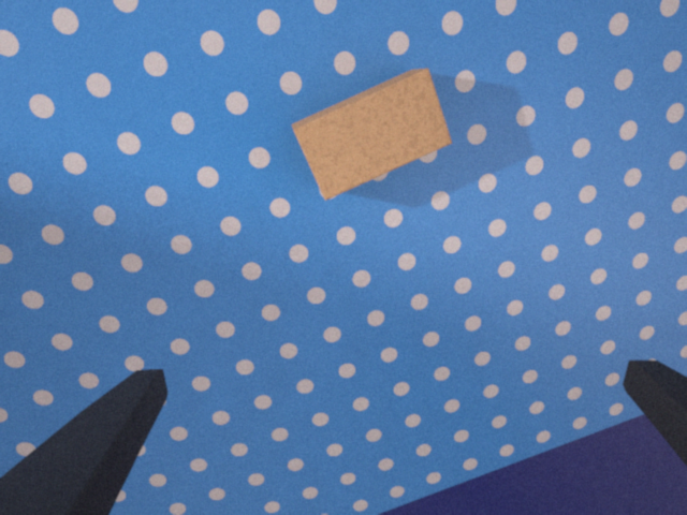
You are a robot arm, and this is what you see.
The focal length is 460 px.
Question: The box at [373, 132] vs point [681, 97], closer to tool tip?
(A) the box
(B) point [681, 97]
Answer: (A)

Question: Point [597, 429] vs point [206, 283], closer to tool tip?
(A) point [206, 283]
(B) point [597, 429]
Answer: (A)

